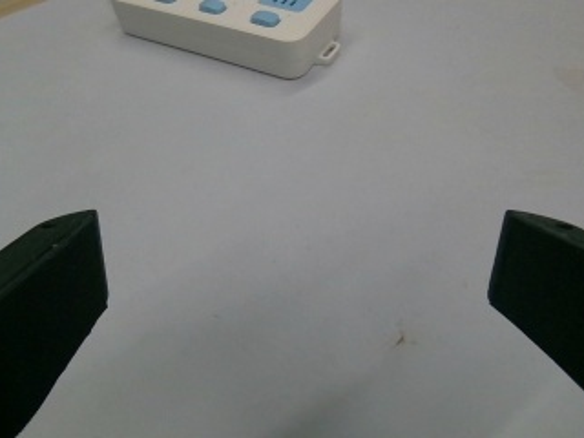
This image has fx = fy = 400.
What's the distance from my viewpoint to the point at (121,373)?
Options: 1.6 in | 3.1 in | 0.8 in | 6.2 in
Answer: 6.2 in
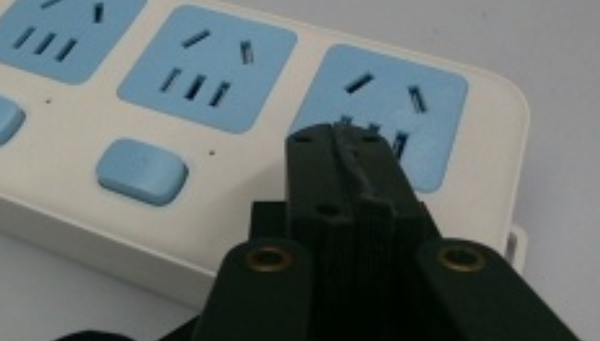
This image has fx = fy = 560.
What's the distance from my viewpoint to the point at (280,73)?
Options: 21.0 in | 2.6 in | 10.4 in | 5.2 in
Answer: 5.2 in
